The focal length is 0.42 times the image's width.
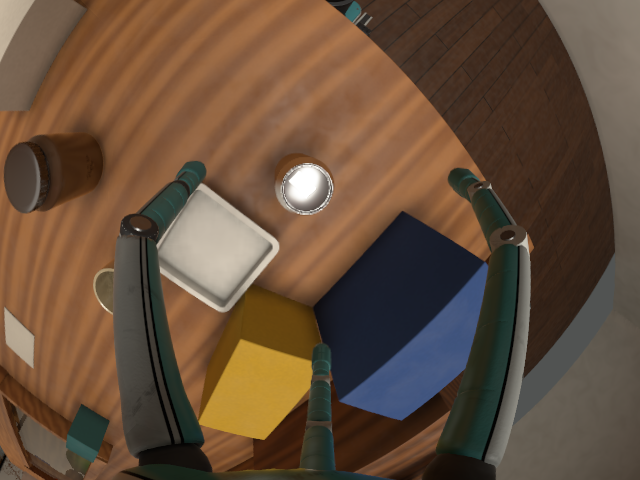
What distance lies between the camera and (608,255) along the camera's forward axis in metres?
2.27

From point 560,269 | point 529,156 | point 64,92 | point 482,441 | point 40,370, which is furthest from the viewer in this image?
point 560,269

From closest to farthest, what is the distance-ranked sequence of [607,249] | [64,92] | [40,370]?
1. [64,92]
2. [40,370]
3. [607,249]

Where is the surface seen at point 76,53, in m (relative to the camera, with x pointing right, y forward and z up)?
(-0.386, 0.231, 0.296)

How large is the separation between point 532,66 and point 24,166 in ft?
8.04

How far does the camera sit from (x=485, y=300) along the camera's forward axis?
6.5cm

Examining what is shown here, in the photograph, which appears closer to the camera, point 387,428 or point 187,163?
point 187,163

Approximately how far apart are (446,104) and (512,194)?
83.3 centimetres

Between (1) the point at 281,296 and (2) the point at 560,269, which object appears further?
(2) the point at 560,269

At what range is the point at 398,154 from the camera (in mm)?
387

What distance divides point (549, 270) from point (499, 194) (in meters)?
1.24

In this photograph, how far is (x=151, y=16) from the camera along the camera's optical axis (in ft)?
0.81

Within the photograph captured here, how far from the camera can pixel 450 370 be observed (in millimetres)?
291

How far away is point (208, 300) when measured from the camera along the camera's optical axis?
0.39 meters

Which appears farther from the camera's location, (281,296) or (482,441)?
(281,296)

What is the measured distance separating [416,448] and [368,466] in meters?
0.08

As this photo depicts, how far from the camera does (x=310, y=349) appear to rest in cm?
34.1

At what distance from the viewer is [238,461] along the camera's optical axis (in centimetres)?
63.2

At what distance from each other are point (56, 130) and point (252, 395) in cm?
52.1

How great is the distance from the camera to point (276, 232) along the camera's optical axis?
0.40 metres

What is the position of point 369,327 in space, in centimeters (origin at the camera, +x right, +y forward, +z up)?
(6.0, 31.6, -10.6)

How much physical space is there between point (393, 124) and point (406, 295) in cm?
24.6

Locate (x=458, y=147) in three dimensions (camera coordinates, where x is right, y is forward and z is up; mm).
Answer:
(233, 399, 156)
